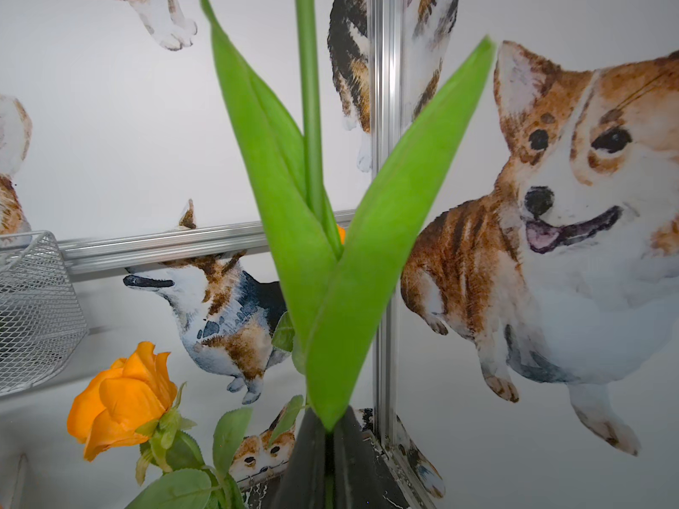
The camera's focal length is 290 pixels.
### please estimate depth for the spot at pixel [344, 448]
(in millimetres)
70

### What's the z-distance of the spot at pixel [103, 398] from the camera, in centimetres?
18.0

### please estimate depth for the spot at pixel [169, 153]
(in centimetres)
36.1

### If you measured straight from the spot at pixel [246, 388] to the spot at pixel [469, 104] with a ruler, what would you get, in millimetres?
520

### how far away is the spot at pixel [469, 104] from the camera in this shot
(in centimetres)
7.9

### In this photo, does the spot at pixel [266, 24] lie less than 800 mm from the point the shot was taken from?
Yep

